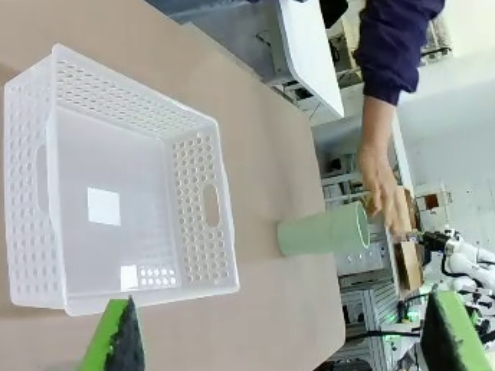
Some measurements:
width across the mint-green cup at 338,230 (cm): 7.0
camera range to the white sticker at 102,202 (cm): 51.6
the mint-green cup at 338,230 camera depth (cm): 89.2
